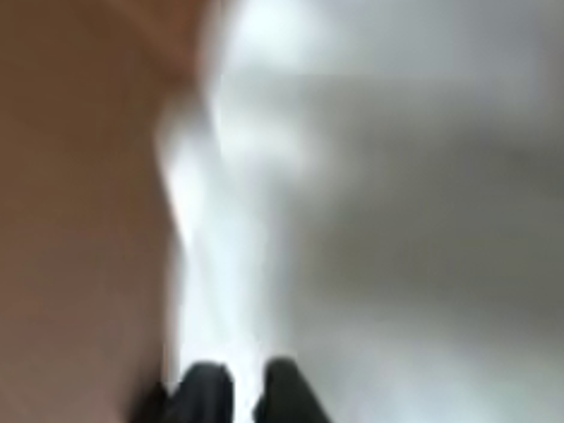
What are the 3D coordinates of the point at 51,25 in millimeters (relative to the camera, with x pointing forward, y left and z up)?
(320, 99, 79)

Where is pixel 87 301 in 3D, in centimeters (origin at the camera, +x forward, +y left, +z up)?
(30.7, 7.7, -3.5)

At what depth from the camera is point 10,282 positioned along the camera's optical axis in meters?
0.311

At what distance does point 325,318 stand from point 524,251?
0.250 ft

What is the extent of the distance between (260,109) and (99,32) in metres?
0.077

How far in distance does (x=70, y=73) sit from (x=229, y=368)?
136mm

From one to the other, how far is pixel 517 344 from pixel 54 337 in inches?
6.82

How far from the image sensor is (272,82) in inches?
12.13

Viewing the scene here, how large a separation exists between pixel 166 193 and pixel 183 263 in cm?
2.8

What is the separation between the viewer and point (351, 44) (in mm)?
306

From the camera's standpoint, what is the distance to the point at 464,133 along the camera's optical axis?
298 mm

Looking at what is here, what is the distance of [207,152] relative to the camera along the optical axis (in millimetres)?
308

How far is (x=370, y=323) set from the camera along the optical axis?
0.966 feet

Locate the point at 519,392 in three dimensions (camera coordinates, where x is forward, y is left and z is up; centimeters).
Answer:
(28.7, -8.2, -6.2)

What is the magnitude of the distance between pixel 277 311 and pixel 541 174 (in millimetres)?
110

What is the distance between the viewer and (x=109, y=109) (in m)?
0.314

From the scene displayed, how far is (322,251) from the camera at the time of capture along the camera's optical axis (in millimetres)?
299

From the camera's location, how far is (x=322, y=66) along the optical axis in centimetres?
30.7
